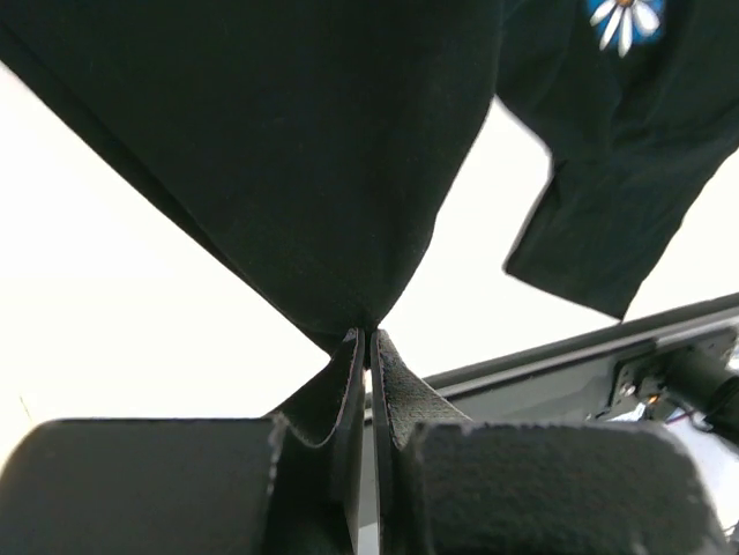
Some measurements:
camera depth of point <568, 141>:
35 centimetres
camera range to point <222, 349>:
32 centimetres
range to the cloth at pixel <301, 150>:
27 centimetres
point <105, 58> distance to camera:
23 centimetres
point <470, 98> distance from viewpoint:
28 centimetres
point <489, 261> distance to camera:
38 centimetres
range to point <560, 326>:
45 centimetres
